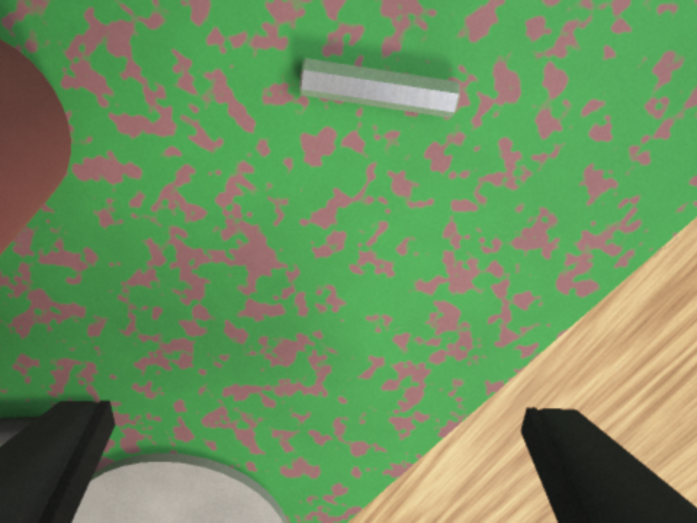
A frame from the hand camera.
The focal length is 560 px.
the spot at (413, 127) camera depth = 14.3 cm
range the spot at (619, 122) to the spot at (80, 204) = 14.4 cm
camera depth of the spot at (237, 208) = 15.3 cm
